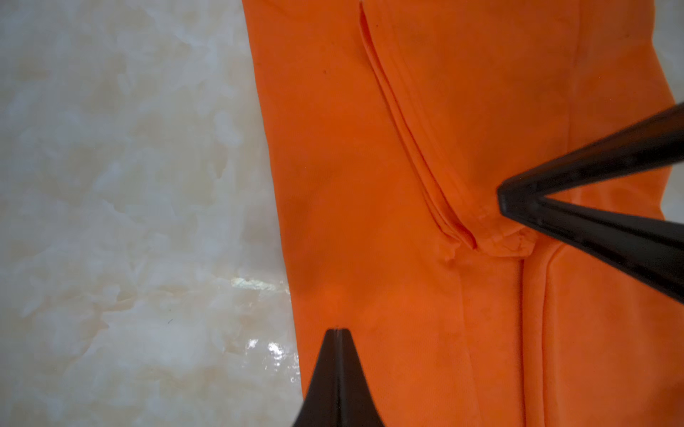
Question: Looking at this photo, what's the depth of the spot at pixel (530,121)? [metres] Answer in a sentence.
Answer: The spot at pixel (530,121) lies at roughly 0.145 m from the camera.

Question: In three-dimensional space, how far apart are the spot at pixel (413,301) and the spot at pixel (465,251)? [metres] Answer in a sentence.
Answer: Taking depth into account, the spot at pixel (413,301) and the spot at pixel (465,251) are 0.041 m apart.

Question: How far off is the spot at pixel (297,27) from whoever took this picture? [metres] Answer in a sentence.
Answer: In this image, the depth of the spot at pixel (297,27) is roughly 0.158 m.

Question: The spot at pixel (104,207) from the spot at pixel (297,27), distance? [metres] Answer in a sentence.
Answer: The Euclidean distance from the spot at pixel (104,207) to the spot at pixel (297,27) measures 0.173 m.

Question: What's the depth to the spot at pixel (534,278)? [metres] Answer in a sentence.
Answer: The spot at pixel (534,278) is at a depth of 0.138 m.

